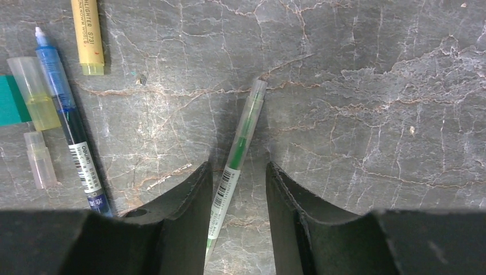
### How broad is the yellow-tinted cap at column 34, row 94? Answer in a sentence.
I'd put it at 0.013 m.

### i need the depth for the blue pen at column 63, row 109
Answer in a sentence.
It's about 0.134 m away.

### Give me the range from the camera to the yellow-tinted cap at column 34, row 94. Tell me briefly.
Looks like 0.130 m.

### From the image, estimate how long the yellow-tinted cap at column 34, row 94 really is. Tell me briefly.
Probably 0.039 m.

